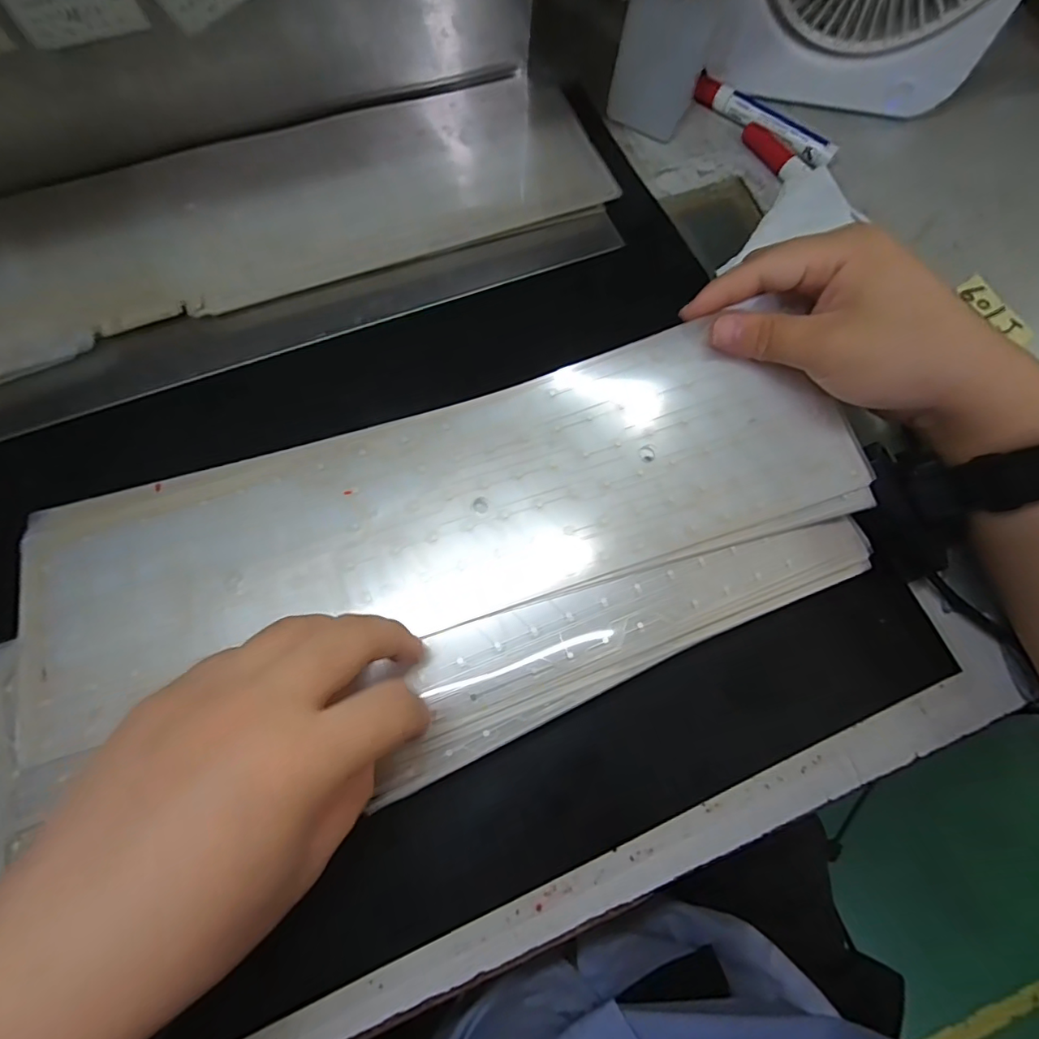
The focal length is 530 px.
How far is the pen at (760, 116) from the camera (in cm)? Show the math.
Opposite edges: (695, 83), (832, 159)
Actual span parallel to the image plane ≈ 11.6 cm
Span in the image = √((832 - 695)² + (159 - 83)²) = 157 px
Distance from the camera = focal length × actual span / span in the image = 530 × 11.6 / 157 = 39.2 cm
